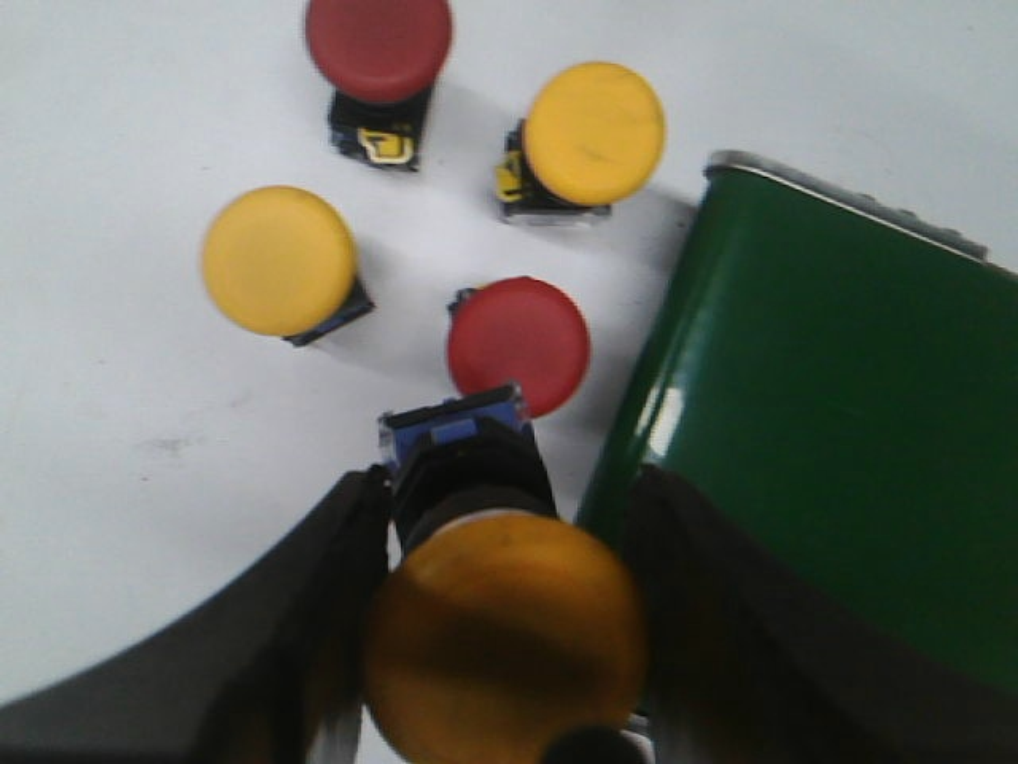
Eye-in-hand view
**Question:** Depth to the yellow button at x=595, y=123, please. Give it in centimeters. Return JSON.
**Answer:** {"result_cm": 20.7}

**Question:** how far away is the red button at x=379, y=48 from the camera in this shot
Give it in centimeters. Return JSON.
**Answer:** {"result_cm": 20.0}

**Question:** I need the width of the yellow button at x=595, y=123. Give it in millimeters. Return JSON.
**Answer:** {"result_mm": 37}

